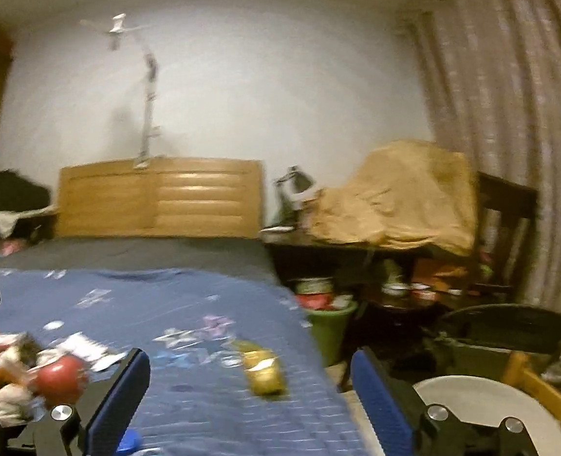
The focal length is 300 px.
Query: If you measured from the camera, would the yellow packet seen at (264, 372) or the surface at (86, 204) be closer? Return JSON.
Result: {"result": "yellow packet seen at (264, 372)"}
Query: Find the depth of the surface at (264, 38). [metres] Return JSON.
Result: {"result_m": 1.99}
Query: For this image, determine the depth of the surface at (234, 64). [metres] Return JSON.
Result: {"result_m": 1.97}
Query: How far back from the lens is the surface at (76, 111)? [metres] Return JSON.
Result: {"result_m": 1.79}
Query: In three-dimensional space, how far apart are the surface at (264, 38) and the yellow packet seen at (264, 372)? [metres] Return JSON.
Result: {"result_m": 2.35}
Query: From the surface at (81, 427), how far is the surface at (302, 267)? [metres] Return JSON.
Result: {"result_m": 1.44}
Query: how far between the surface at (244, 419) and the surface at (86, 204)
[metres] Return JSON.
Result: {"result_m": 2.07}
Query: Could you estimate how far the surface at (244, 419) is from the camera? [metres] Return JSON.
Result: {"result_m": 0.26}
